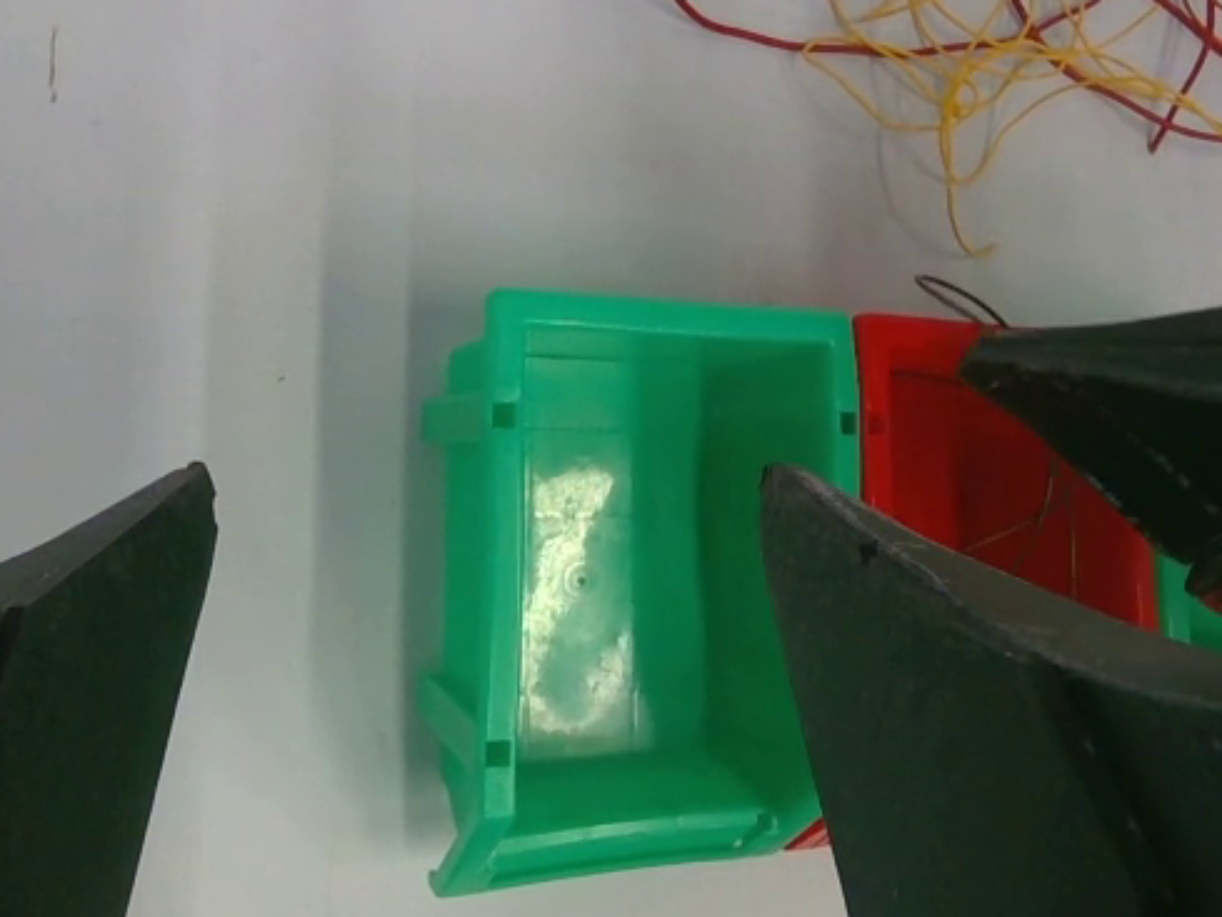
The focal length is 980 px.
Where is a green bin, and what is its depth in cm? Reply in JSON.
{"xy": [611, 708], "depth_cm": 34.7}
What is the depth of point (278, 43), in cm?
33.3
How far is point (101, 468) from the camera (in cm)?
30.4
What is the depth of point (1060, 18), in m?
0.45
